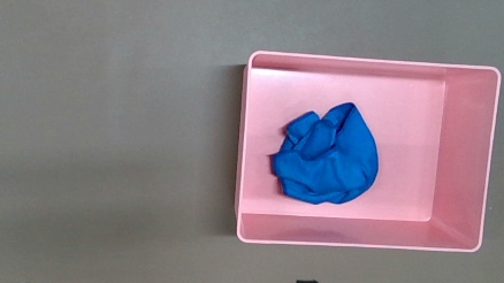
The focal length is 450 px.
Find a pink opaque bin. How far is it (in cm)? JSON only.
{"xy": [427, 112], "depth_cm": 65.9}
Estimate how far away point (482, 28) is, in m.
0.651
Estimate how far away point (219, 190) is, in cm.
66.4
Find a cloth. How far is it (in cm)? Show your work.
Position in the image: (325, 161)
Endpoints: (274, 169), (375, 145)
Size in pixels = √((375 - 274)² + (169 - 145)²) = 104 px
True size ≈ 15.0 cm
Distance = focal length × true size / size in pixels = 450 × 15.0 / 104 = 64.9 cm
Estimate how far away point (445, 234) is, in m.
0.630
